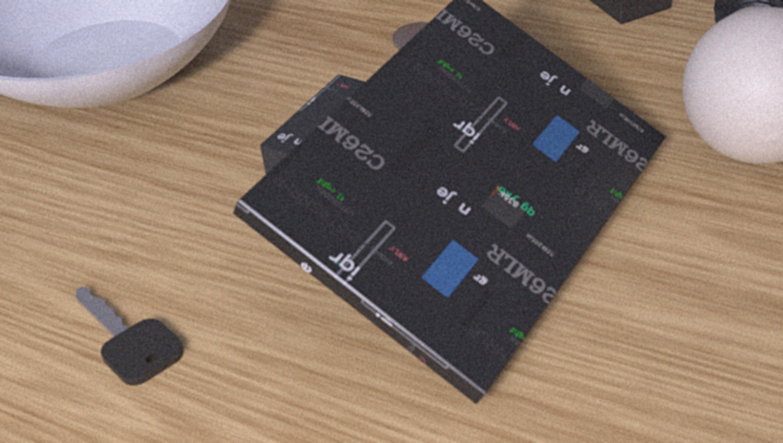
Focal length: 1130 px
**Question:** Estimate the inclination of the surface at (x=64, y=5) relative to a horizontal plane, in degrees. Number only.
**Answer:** 41

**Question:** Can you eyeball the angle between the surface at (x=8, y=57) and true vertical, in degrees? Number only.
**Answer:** 51

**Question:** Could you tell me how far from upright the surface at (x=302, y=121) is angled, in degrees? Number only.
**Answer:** 90

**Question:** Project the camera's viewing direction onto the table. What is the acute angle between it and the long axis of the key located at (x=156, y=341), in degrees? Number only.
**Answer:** 37

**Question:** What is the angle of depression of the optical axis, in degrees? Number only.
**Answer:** 40

